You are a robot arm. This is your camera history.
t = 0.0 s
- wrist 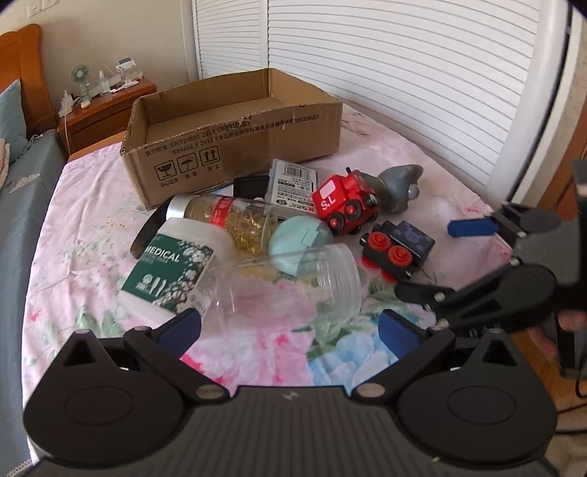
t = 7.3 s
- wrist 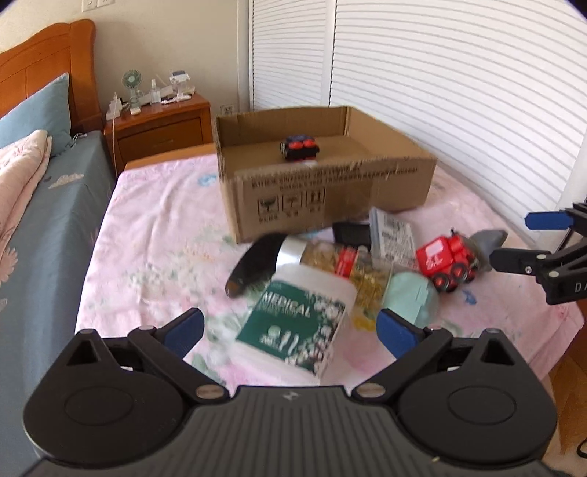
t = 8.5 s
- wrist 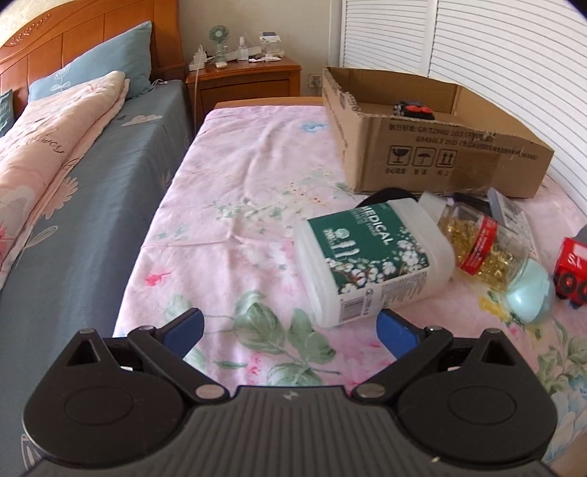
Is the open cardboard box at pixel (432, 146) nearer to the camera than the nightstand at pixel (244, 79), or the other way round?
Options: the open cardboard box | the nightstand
the open cardboard box
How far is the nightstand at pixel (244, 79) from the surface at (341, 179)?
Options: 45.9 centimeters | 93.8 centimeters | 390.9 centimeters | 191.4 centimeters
93.8 centimeters
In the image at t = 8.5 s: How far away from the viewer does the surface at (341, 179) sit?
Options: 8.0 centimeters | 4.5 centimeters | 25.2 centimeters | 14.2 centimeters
25.2 centimeters
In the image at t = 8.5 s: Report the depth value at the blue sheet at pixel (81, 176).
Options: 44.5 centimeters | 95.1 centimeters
44.5 centimeters
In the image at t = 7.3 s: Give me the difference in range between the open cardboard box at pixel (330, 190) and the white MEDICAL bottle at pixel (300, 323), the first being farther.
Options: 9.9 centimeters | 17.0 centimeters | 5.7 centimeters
9.9 centimeters
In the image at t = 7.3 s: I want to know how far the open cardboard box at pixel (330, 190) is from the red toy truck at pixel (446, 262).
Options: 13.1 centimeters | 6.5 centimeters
13.1 centimeters
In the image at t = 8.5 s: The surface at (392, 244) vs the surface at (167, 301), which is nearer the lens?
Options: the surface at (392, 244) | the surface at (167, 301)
the surface at (392, 244)
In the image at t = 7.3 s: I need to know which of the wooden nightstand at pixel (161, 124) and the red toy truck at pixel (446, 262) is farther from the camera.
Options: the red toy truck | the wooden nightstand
the wooden nightstand
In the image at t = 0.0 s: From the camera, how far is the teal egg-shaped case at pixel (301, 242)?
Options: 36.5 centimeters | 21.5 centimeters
21.5 centimeters
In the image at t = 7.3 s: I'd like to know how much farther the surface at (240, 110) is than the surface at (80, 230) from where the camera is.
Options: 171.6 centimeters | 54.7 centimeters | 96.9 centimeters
96.9 centimeters
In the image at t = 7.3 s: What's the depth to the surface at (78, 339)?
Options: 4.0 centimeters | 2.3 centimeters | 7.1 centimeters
7.1 centimeters
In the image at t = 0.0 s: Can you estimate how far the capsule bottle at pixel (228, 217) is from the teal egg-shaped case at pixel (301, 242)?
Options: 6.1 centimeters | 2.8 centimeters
6.1 centimeters
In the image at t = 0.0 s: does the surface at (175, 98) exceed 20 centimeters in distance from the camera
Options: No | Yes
Yes
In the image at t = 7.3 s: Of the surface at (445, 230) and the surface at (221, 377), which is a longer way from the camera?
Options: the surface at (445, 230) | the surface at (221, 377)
the surface at (445, 230)
